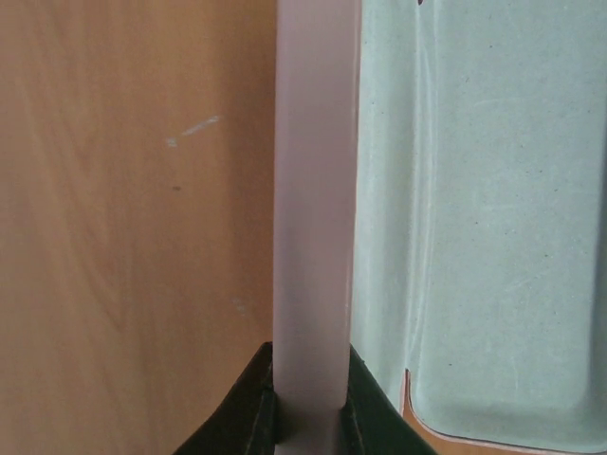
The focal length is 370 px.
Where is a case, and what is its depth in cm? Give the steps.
Location: (312, 190)
Opposite edges: (274, 226), (354, 228)
Apparent size = √((354 - 274)² + (228 - 226)²) = 80 px
True size ≈ 1.4 cm
Distance = focal length · true size / apparent size = 370 · 1.4 / 80 = 6.5 cm
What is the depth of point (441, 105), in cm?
12.7
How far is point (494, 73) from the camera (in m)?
0.12
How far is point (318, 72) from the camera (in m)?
0.06
